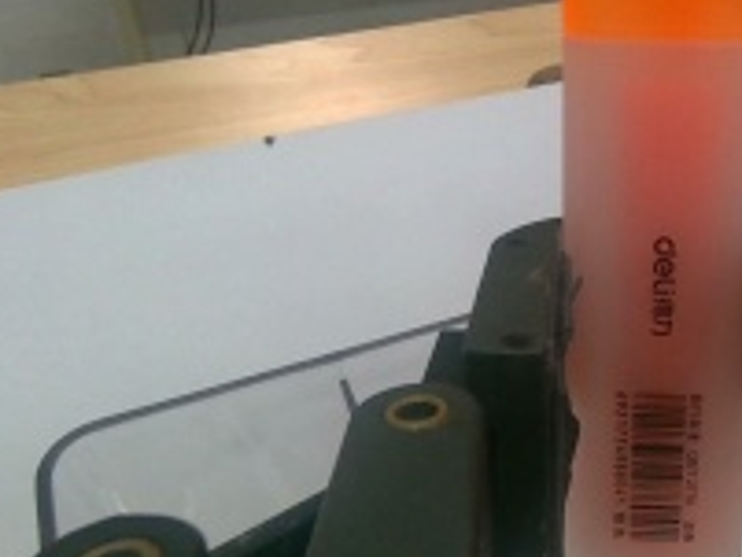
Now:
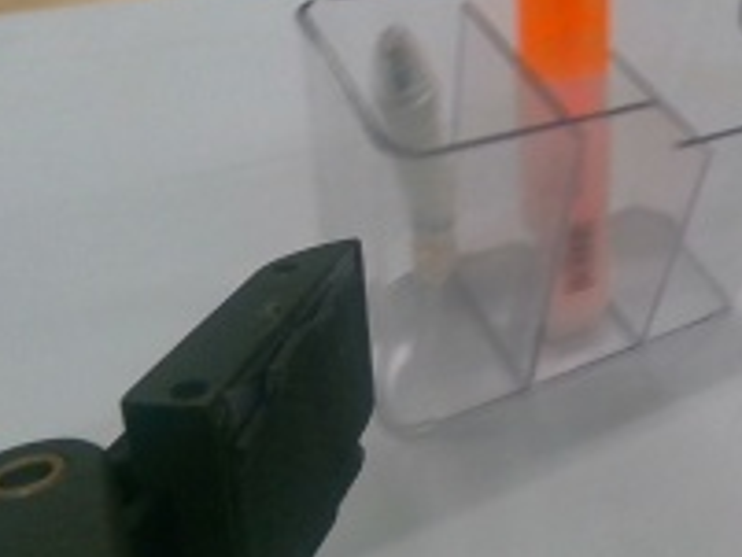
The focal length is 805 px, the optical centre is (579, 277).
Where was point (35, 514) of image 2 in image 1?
on the gripper
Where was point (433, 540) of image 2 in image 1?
out of view
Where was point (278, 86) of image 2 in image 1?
[217, 304]
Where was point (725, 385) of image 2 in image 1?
out of view
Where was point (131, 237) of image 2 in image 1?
out of view
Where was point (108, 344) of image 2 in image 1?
out of view
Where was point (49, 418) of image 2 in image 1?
out of view
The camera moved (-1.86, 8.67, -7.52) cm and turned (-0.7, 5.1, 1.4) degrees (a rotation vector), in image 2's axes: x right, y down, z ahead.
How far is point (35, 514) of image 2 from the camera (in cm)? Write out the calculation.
In image 1: it moves with the camera, so can't triangulate
Depth by eye ≈ 5.7 cm
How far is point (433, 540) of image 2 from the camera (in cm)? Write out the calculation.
In image 1: out of view, so can't triangulate
Depth by eye ≈ 20.6 cm
